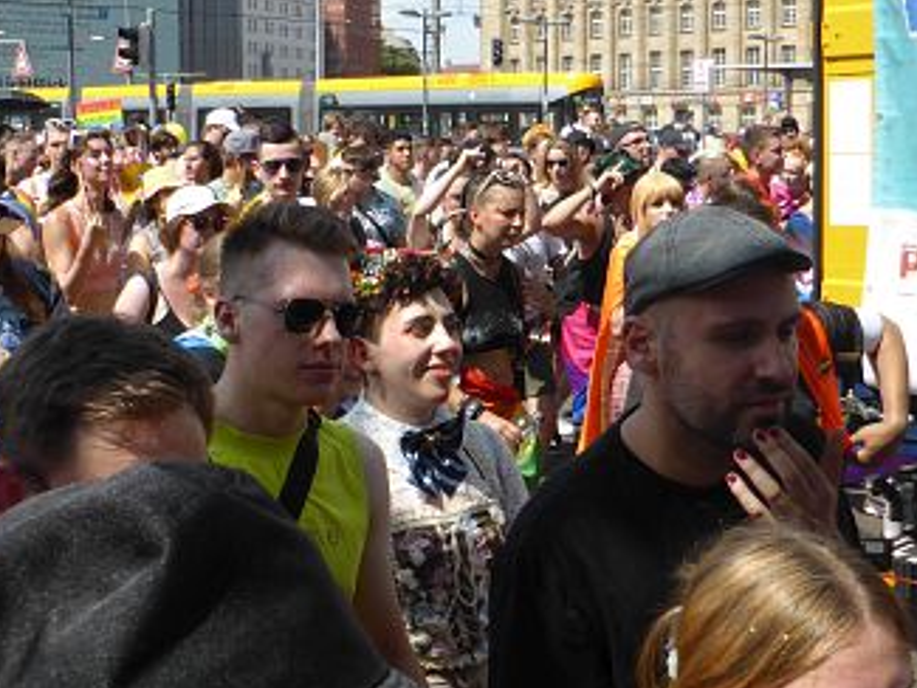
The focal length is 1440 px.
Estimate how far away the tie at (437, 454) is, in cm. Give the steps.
Endpoints: (437, 420), (437, 499)
True span ~ 11.7 cm
Span in the image = 499 - 420 = 79 px
Depth = focal length * true span / span in the image = 1440 * 11.7 / 79 = 213.3 cm
